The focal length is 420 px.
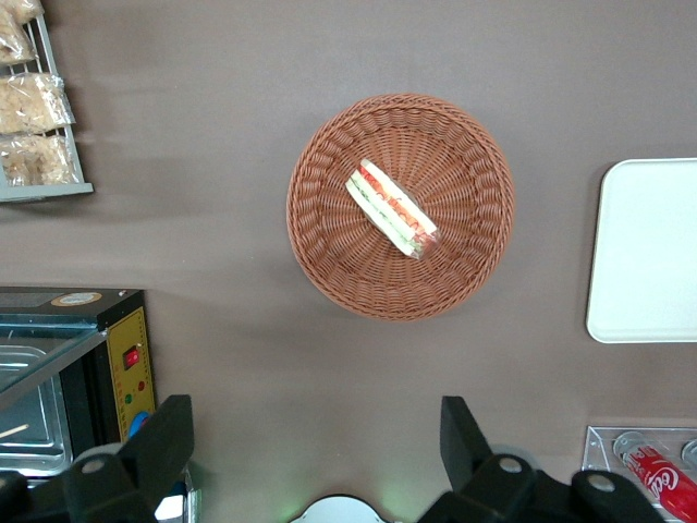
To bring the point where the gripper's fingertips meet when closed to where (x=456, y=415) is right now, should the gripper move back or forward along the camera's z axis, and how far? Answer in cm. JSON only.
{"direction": "back", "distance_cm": 3.4}

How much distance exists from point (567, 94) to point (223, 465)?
77.3cm

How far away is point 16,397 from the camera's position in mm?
404

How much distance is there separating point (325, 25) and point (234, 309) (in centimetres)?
41.8

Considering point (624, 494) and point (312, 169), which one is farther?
point (312, 169)

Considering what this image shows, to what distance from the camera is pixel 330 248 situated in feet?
1.969

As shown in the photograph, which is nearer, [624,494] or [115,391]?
[624,494]

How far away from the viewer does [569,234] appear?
600 mm

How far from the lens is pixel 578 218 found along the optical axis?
594 millimetres

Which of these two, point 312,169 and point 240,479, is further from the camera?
point 240,479

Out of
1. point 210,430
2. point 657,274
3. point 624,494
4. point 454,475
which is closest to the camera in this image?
point 624,494

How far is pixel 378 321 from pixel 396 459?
0.243 meters

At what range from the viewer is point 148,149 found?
1.949ft

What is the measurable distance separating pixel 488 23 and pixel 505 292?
0.365 m

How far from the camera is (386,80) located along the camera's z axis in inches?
22.08

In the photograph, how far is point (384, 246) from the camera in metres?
0.601

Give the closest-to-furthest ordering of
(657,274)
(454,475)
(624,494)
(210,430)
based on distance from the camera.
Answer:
(624,494)
(454,475)
(657,274)
(210,430)

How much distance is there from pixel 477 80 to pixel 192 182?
417 millimetres

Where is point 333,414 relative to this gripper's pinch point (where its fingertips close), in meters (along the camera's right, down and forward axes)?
(-0.017, 0.185, 0.518)

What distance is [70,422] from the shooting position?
0.539 meters

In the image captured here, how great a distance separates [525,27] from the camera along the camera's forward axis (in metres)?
0.540

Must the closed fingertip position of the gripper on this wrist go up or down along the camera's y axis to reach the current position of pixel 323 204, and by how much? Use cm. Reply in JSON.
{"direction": "up", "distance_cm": 14.0}

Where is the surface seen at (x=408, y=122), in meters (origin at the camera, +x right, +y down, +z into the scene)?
(0.075, -0.188, 0.550)

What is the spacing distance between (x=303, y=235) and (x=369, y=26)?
286mm

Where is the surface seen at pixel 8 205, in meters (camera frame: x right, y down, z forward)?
(-0.508, -0.091, 0.622)

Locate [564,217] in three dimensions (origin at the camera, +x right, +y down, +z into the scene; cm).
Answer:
(30.1, -7.0, 59.5)

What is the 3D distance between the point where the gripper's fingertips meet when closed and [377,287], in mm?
446
